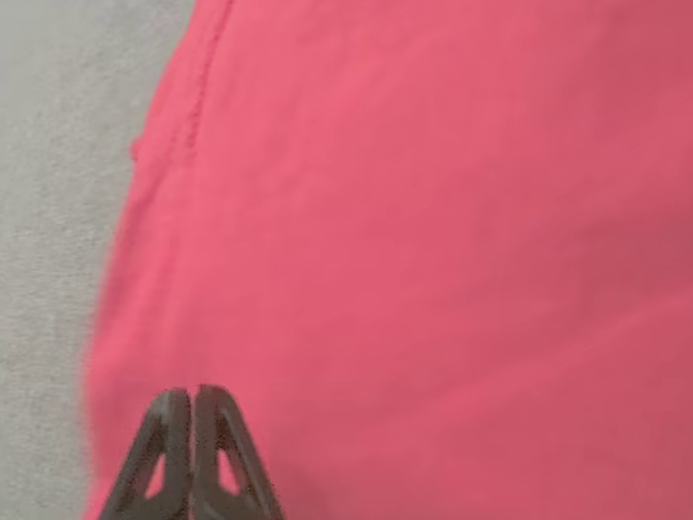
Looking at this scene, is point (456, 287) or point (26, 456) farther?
point (26, 456)

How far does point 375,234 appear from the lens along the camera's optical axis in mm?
107

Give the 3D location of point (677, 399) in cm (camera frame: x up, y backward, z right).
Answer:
(-1.5, -8.0, 3.5)

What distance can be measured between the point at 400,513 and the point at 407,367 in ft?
0.066

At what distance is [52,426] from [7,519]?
0.148 ft

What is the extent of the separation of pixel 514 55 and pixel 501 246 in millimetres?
27

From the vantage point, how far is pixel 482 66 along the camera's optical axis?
0.105 meters

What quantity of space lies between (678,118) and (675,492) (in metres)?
0.041

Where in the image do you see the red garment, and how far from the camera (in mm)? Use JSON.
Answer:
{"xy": [605, 219], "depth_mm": 88}

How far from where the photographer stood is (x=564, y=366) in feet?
0.288

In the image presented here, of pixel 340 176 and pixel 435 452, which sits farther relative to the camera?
pixel 340 176

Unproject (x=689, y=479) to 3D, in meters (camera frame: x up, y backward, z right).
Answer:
(-0.023, -0.078, 0.036)

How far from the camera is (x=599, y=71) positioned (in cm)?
9.5

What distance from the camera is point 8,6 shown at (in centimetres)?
36.5

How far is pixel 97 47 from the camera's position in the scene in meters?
0.260

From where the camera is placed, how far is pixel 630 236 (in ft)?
0.284

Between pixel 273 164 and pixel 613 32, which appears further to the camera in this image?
pixel 273 164

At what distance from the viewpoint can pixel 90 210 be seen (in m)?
0.225
